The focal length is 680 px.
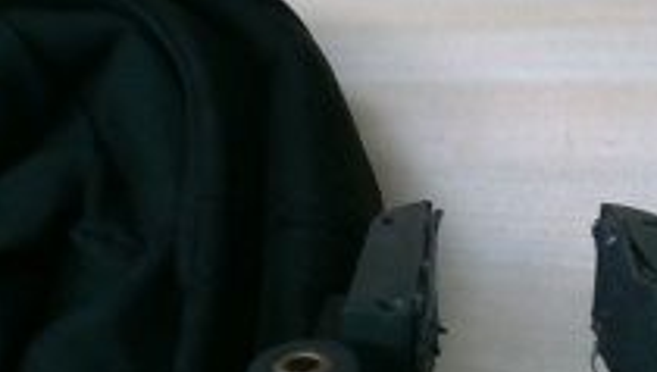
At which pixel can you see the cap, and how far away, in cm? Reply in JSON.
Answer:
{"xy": [29, 229], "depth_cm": 16.7}

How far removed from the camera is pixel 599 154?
0.159 metres

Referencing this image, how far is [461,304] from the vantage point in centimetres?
15.9

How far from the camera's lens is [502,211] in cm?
16.5

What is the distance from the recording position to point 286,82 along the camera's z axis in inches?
6.00

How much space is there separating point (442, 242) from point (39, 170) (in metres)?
0.098

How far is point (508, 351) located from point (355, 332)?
0.085 meters

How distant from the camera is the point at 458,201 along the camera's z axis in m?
0.172

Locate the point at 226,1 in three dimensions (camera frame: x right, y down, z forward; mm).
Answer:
(-23, -43, 168)

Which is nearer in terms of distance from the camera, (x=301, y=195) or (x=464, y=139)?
(x=301, y=195)

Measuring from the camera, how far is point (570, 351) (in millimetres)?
141

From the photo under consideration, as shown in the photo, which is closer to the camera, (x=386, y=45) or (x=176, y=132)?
(x=176, y=132)

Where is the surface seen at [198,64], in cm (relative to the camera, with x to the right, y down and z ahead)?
(-2.5, -2.4, 14.3)

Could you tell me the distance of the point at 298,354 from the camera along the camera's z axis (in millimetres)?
74

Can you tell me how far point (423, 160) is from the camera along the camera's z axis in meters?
0.182

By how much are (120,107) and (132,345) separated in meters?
0.064

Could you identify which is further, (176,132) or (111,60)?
(111,60)

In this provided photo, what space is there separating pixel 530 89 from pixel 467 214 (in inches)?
1.53
